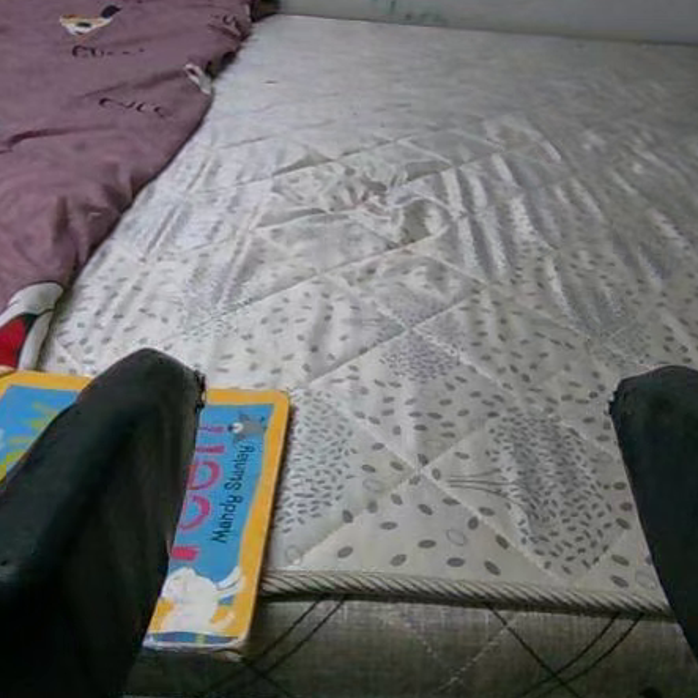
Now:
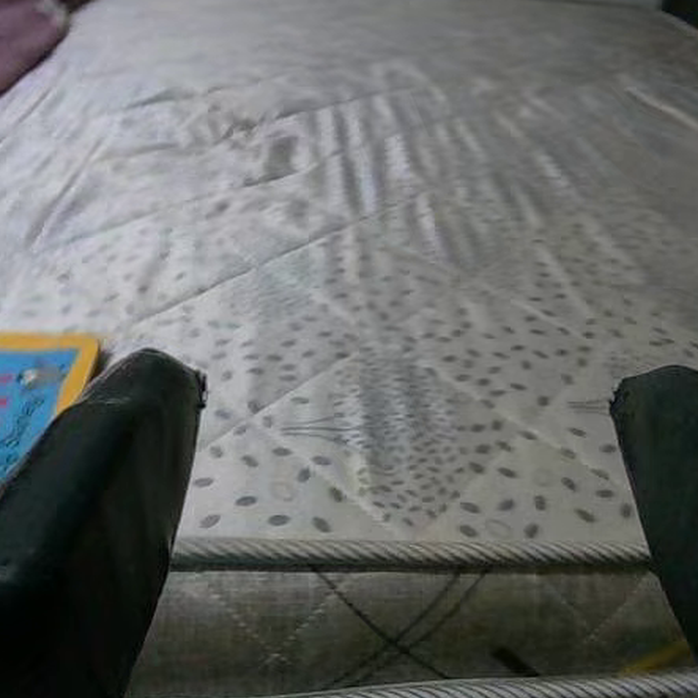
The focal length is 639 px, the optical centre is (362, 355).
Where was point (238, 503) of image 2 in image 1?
[420, 545]
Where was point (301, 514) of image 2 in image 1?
[474, 558]
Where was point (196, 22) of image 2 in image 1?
[321, 85]
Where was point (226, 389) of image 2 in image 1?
[397, 443]
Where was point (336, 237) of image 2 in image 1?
[474, 300]
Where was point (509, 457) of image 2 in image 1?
hidden
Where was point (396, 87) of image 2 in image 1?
[511, 145]
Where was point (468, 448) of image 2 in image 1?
[614, 505]
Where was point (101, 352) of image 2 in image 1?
[291, 407]
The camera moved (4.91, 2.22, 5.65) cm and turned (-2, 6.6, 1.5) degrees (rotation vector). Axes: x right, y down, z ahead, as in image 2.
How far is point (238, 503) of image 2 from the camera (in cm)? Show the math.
Same point in image 1: (420, 545)
Lens distortion: small
Corrected for the turn = (420, 545) rotated by (2, -6.6, -1.5) degrees = (351, 520)
Shift in x = 351 - 238 = 113 px
Pixels from centre = 351 - 362 = -11 px
Depth = (focal length * move right - pixels from centre * move ahead) / shift = (639 * 4.91 - (-11) * 5.65) / 113 = (3137.49 - (-62.15)) / 113 = 3199.64 / 113 = 28.3 cm
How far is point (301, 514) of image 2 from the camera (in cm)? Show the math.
Same point in image 1: (474, 558)
Lens distortion: small
Corrected for the turn = (474, 558) rotated by (2, -6.6, -1.5) degrees = (403, 529)
Shift in x = 403 - 301 = 102 px
Pixels from centre = 403 - 362 = 41 px
Depth = (focal length * move right - pixels from centre * move ahead) / shift = (639 * 4.91 - 41 * 5.65) / 102 = (3137.49 - 231.65) / 102 = 2905.84 / 102 = 28.5 cm
